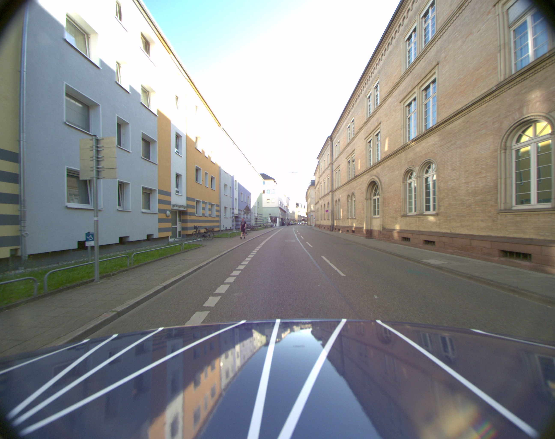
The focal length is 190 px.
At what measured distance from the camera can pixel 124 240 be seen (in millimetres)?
9007

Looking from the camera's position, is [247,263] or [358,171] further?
[358,171]

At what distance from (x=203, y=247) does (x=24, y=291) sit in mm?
7153

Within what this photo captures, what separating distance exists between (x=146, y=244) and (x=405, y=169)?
601 inches

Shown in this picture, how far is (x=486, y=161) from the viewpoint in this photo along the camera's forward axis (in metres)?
6.88

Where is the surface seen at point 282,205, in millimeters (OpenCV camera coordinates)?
(1794, -6512, 78807)

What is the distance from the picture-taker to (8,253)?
5.10 m

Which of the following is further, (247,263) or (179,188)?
(179,188)

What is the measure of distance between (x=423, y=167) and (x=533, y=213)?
4.97m

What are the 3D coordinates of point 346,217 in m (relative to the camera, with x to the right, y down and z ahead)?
(7.97, -0.49, 22.81)

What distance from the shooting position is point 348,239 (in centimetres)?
1734

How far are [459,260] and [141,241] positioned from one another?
14.2 m

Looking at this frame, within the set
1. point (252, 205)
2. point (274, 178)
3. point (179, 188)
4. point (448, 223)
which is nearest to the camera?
point (448, 223)

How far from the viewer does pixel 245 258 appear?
880cm

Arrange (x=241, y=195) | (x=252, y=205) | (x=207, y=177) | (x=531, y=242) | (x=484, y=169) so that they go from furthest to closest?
(x=252, y=205) > (x=241, y=195) > (x=207, y=177) > (x=484, y=169) > (x=531, y=242)

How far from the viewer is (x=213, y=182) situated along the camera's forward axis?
66.5ft

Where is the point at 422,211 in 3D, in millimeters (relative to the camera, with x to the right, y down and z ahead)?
(7599, -559, 10311)

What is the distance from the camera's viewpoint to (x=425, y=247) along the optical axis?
9.92 metres

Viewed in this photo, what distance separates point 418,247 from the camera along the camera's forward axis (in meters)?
10.2

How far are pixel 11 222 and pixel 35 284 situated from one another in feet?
6.40

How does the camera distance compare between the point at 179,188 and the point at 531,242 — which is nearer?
the point at 531,242

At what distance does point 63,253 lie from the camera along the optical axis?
6364 millimetres

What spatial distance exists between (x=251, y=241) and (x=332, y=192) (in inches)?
681
